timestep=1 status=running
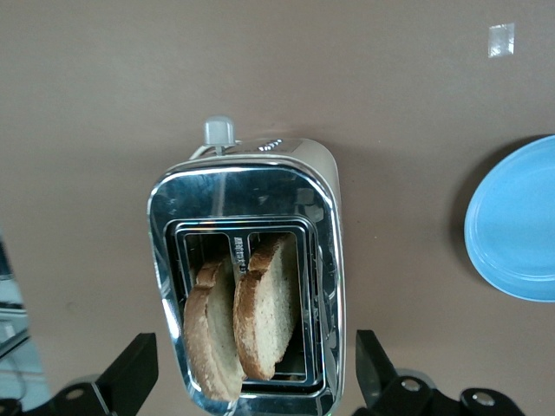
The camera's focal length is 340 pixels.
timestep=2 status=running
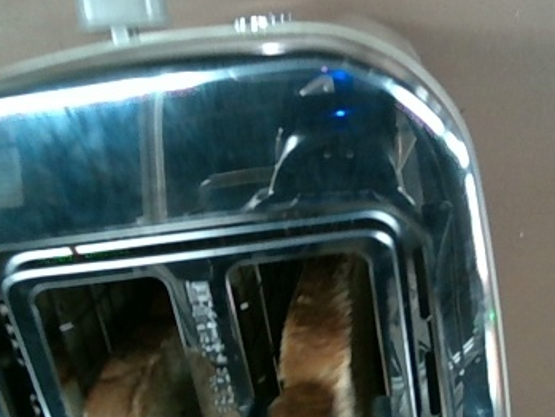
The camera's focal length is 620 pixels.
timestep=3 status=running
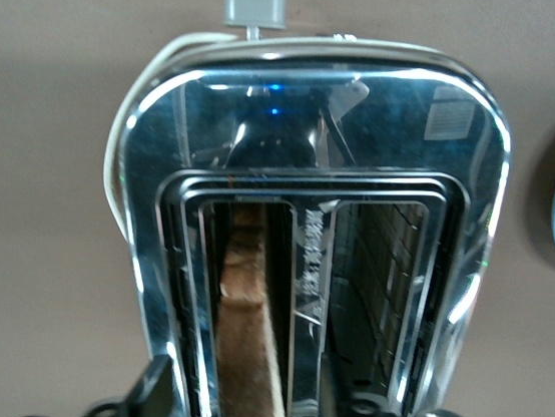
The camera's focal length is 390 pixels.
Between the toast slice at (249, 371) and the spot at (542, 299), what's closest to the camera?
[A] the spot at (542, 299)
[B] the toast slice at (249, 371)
B
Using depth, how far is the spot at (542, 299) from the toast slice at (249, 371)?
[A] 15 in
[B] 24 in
A
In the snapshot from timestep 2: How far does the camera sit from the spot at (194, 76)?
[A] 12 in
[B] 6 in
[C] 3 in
B
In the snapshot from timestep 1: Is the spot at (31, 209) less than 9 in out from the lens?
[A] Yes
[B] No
B
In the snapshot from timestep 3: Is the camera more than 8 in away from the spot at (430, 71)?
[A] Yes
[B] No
B
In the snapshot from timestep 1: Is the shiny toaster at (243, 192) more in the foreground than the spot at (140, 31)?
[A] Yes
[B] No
A
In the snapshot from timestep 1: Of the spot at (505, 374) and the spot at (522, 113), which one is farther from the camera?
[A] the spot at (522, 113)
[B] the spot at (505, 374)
B
